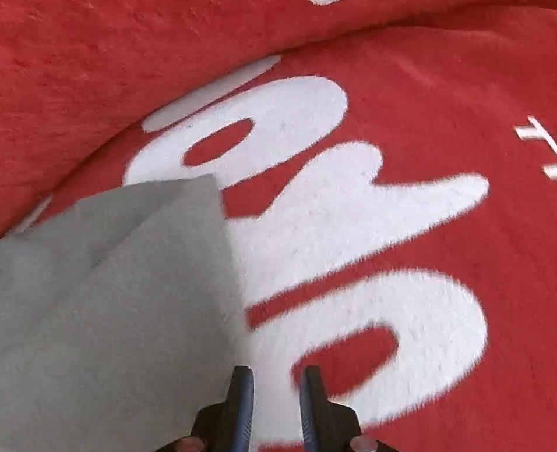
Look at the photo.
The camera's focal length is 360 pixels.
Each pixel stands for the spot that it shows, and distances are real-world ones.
The estimated distance from pixel [260, 280] to pixel [62, 376] is 11.8 centimetres.
Looking at pixel [552, 103] and pixel [25, 82], the camera sits closer to pixel [25, 82].
Pixel [224, 330] is at a depth of 14.7 centimetres.
By my estimate, pixel [533, 394] is 11.0 centimetres from the camera.
Pixel [260, 280] is at a depth of 16.0 centimetres.
